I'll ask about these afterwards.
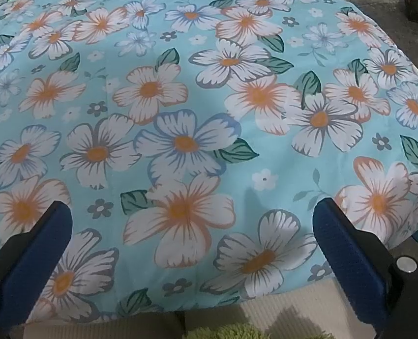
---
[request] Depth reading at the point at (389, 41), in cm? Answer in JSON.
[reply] {"answer_cm": 29.2}
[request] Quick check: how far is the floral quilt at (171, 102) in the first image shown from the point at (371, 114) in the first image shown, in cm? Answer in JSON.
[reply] {"answer_cm": 17.3}
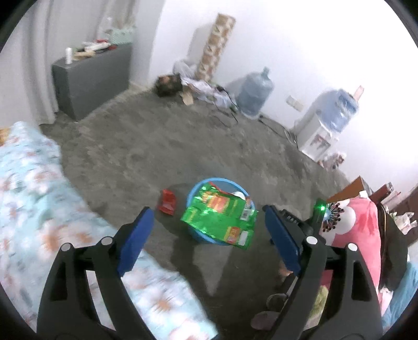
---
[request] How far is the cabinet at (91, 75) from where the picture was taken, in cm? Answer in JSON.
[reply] {"answer_cm": 68.4}
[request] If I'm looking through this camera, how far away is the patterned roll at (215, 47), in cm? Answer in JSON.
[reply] {"answer_cm": 110.6}
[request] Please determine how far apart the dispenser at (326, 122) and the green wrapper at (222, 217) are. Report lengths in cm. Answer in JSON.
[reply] {"answer_cm": 128.9}
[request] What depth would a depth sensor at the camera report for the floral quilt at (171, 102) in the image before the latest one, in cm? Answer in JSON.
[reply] {"answer_cm": 24.6}
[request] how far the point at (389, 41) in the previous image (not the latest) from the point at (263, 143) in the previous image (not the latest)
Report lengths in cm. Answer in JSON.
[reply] {"answer_cm": 23.1}
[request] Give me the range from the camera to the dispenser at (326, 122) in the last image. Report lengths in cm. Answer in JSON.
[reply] {"answer_cm": 110.6}
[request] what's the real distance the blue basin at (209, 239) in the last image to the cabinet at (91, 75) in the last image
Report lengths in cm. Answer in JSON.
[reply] {"answer_cm": 112.1}
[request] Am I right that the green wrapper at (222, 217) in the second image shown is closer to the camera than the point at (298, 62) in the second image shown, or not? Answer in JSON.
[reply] {"answer": true}
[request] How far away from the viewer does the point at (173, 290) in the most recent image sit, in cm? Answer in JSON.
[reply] {"answer_cm": 17.7}
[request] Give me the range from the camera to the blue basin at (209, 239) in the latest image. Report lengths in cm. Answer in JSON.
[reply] {"answer_cm": 45.9}
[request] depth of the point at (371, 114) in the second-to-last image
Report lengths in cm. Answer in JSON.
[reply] {"answer_cm": 23.1}
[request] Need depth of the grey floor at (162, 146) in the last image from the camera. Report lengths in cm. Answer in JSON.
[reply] {"answer_cm": 89.6}
